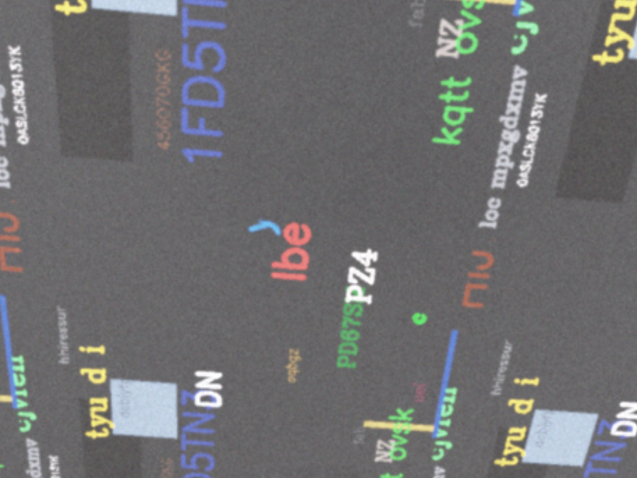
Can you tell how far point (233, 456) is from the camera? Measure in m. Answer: Approximately 0.162 m
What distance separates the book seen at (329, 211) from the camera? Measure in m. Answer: Approximately 0.136 m
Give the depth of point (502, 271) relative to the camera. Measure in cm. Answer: Approximately 14.1 cm
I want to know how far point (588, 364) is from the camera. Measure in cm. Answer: Approximately 15.0 cm
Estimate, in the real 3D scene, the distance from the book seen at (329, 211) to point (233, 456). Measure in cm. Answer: Approximately 6.2 cm
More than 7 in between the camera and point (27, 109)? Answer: No
